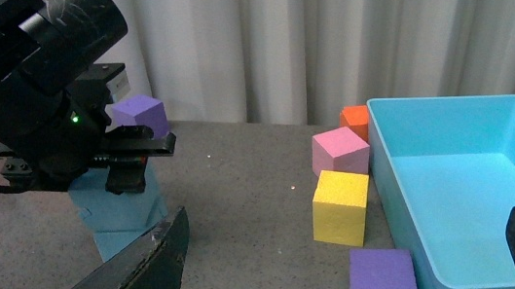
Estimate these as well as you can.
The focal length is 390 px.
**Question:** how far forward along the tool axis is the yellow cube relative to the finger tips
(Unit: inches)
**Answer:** 10.6 inches

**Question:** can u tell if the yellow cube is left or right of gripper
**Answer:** right

